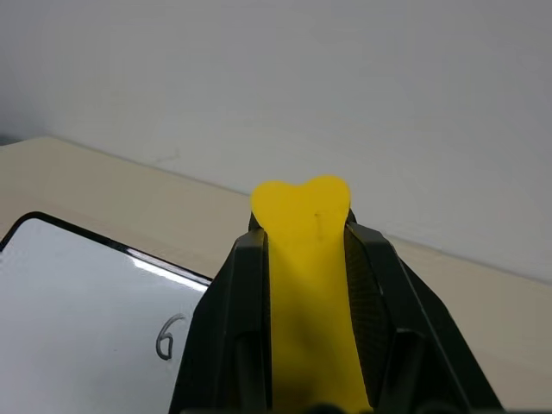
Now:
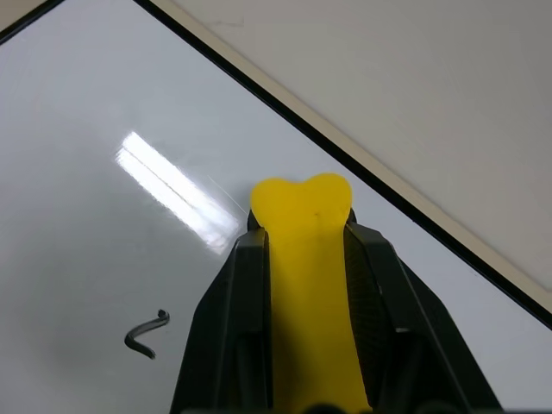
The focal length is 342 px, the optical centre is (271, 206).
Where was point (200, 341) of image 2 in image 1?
on the gripper
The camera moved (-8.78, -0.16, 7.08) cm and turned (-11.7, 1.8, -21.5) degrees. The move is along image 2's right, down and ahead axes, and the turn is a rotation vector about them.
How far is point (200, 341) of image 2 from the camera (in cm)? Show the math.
Match in image 1: it moves with the camera, so can't triangulate
Estimated depth ≈ 6.2 cm
